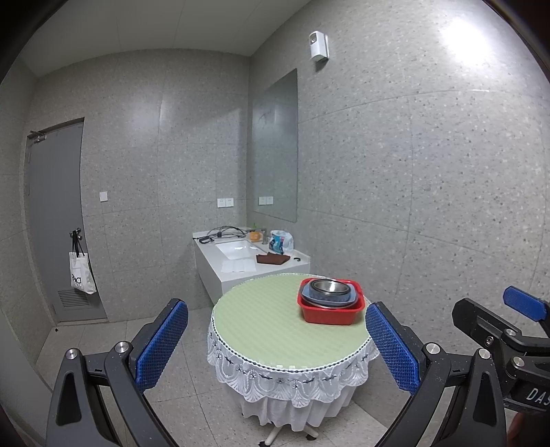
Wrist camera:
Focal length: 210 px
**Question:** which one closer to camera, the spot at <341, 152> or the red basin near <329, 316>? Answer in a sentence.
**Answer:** Between the spot at <341, 152> and the red basin near <329, 316>, the one that comes first in depth is the red basin near <329, 316>.

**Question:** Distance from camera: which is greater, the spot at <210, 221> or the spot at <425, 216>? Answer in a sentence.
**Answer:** Of the two, the spot at <210, 221> and the spot at <425, 216>, the farther is the spot at <210, 221>.

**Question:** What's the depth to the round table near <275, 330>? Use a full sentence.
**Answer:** The camera's distance to the round table near <275, 330> comes out to 0.626m.

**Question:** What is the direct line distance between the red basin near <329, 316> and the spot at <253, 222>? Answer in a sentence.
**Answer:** The spot at <253, 222> lies at a distance from the red basin near <329, 316> of about 1.600m.

